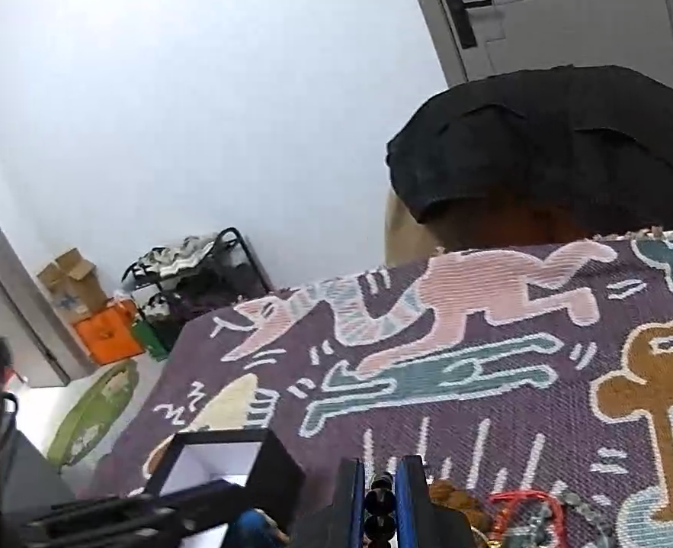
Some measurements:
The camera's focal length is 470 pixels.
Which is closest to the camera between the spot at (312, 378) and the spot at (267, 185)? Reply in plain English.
Comparing how far the spot at (312, 378) and the spot at (267, 185) are from the camera, the nearer is the spot at (312, 378).

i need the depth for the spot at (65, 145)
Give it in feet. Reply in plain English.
From the look of it, the spot at (65, 145) is 6.7 feet from the camera.

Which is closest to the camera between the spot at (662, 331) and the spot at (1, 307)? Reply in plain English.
Depth-wise, of the spot at (662, 331) and the spot at (1, 307), the nearer is the spot at (662, 331).

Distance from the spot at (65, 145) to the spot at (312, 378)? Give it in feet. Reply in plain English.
As the crow flies, the spot at (312, 378) to the spot at (65, 145) is 7.3 feet.

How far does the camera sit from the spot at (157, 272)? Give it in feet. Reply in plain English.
Looking through the camera, the spot at (157, 272) is about 6.6 feet away.

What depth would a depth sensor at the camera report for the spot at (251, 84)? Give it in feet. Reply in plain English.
Looking through the camera, the spot at (251, 84) is about 5.6 feet away.

